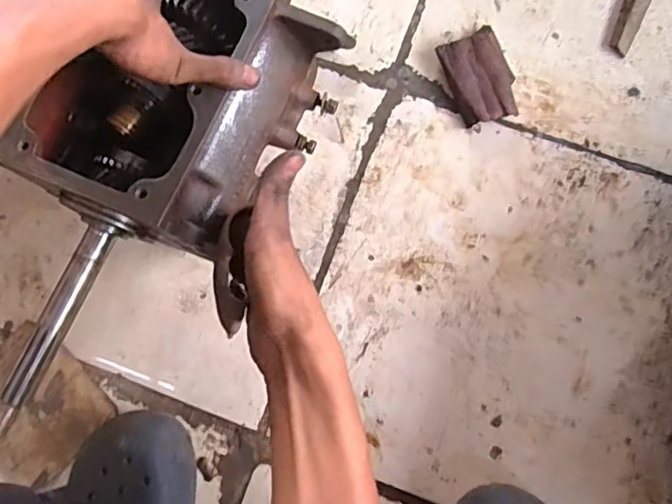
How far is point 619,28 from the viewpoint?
600 mm

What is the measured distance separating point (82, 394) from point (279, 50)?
401 millimetres

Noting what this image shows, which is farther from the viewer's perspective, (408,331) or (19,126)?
(408,331)

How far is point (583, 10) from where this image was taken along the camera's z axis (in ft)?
2.004

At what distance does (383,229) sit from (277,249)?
276 millimetres

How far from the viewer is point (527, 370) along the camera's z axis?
55.9 centimetres

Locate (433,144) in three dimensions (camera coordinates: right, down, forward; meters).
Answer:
(0.110, -0.120, 0.598)

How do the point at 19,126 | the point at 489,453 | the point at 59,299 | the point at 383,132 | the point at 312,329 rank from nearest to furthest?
the point at 312,329 < the point at 19,126 < the point at 59,299 < the point at 489,453 < the point at 383,132

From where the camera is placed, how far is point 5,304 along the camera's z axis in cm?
59.0

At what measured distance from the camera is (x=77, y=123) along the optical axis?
48.6cm

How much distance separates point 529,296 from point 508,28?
31.2 centimetres

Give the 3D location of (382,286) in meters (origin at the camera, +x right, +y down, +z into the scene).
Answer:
(0.050, 0.035, 0.578)

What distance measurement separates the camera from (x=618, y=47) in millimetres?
599

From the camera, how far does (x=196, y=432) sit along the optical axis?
570mm

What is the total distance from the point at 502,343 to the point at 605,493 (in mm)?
168

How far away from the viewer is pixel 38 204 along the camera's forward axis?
601 mm

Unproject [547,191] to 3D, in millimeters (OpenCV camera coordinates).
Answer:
(232, -68, 587)

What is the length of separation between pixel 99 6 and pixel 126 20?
21 millimetres

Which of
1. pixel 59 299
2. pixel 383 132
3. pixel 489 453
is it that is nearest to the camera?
pixel 59 299

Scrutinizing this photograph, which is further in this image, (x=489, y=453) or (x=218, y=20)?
(x=489, y=453)

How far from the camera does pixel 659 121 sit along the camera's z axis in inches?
23.12

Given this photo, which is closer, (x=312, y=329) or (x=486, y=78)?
(x=312, y=329)

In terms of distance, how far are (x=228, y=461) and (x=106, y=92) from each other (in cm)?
37.4
